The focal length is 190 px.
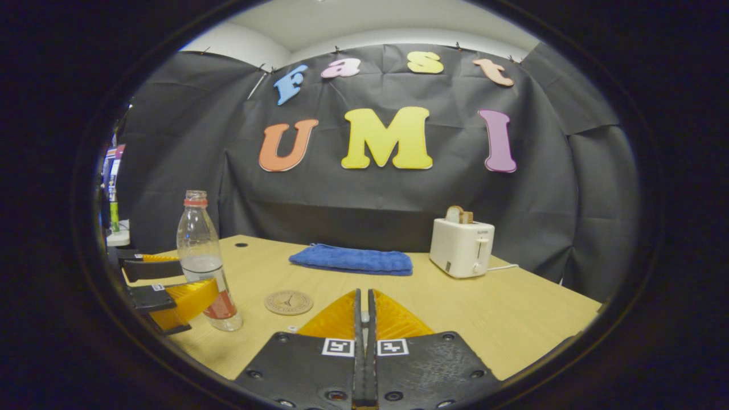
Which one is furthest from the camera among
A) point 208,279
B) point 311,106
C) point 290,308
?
point 311,106

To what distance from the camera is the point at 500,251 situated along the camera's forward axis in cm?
63.4

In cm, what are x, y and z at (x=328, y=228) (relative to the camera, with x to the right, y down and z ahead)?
(-14.5, 2.6, 79.7)

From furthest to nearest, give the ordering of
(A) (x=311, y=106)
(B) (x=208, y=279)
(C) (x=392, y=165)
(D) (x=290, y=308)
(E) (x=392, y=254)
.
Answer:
(A) (x=311, y=106) → (C) (x=392, y=165) → (E) (x=392, y=254) → (D) (x=290, y=308) → (B) (x=208, y=279)

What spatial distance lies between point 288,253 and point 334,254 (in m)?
0.19

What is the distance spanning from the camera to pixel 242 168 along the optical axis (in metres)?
0.79

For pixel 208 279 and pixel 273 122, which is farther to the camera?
pixel 273 122

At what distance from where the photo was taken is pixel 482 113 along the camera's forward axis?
21.16 inches

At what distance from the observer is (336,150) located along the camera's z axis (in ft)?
2.49

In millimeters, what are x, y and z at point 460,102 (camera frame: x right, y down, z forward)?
(432, -600, 578)

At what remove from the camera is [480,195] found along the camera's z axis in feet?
2.03

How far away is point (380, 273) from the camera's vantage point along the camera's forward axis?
0.50 metres

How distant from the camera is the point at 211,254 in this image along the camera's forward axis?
170 millimetres

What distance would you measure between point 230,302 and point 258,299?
0.12m

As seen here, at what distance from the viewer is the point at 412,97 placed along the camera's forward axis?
64.0cm

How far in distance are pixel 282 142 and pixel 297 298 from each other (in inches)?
33.12

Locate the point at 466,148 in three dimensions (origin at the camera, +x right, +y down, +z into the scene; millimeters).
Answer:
(404, -323, 594)

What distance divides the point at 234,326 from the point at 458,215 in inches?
24.69

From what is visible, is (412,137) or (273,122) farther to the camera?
(273,122)

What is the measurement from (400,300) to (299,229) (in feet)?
2.05

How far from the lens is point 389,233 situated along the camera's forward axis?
2.430 ft

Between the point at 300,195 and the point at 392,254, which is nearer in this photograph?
the point at 392,254

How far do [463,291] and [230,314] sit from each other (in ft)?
1.51
